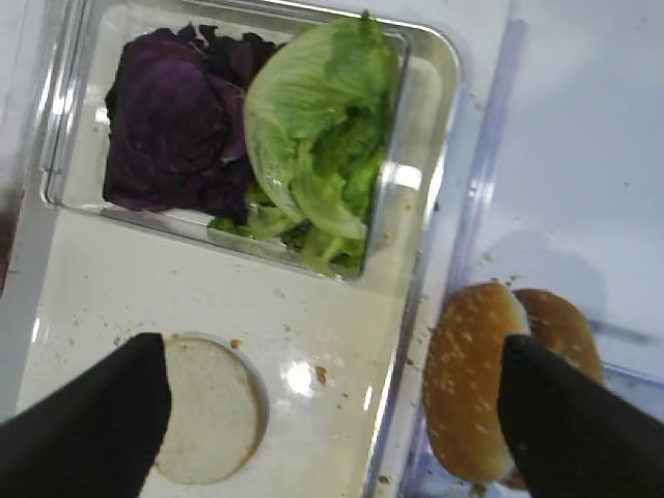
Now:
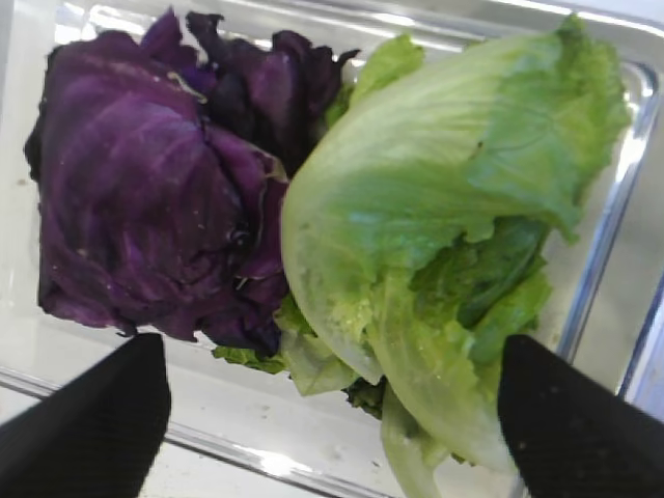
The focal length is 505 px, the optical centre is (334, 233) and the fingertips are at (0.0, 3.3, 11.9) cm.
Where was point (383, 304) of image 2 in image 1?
[298, 166]
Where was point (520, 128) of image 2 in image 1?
[349, 61]
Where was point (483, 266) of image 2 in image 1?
[350, 146]
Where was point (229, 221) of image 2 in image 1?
[217, 118]
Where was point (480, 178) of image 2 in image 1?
[331, 82]
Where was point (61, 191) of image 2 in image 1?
[131, 110]
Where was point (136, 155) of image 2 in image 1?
[171, 88]
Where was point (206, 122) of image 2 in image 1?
[207, 70]
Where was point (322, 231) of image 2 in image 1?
[263, 116]
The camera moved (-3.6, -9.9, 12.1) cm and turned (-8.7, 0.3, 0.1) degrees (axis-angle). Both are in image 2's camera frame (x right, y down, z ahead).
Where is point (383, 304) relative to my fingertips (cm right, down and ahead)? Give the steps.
Same point in image 1: (298, 166)
Lens distortion: small
Corrected for the turn = (298, 166) rotated by (8.7, -0.3, -0.1) degrees = (294, 86)
Disparity in y = 86 − 304 = -218 px
Pixels from centre = 86 − 233 = -147 px
Depth = (focal length × move down − pixels from centre × move ahead) ÷ disparity = (505 × (-9.9) − (-147) × 12.1) ÷ (-218) = (-4999.5 − (-1778.7)) ÷ (-218) = -3220.8 ÷ (-218) = 14.8 cm
Right of the camera = (x − centre x) × depth ÷ focal length = (383 − 334) × 14.8 ÷ 505 = 1.4 cm
Down from the camera = (y − centre y) × depth ÷ focal length = (304 − 233) × 14.8 ÷ 505 = 2.1 cm
Offset = (right, down, depth) − fingertips = (1.4, 2.1, 14.8) − (0.0, 3.3, 11.9) = (1.4, -1.2, 2.9) cm
Would the fingertips close on that exact spot? no
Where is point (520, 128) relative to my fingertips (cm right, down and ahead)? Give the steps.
Same point in image 1: (349, 61)
Lens distortion: small
Corrected for the turn = (349, 61) rotated by (8.7, -0.3, -0.1) degrees = (347, -30)
Disparity in x = 347 − 520 = -173 px
Pixels from centre = 347 − 334 = 13 px
Depth = (focal length × move right − pixels from centre × move ahead) ÷ disparity = (505 × (-3.6) − 13 × 12.1) ÷ (-173) = (-1818 − 157.3) ÷ (-173) = -1975.3 ÷ (-173) = 11.4 cm
Right of the camera = (x − centre x) × depth ÷ focal length = (520 − 334) × 11.4 ÷ 505 = 4.2 cm
Down from the camera = (y − centre y) × depth ÷ focal length = (128 − 233) × 11.4 ÷ 505 = -2.4 cm
Offset = (right, down, depth) − fingertips = (4.2, -2.4, 11.4) − (0.0, 3.3, 11.9) = (4.2, -5.7, -0.5) cm
Would the fingertips close on that exact spot? no
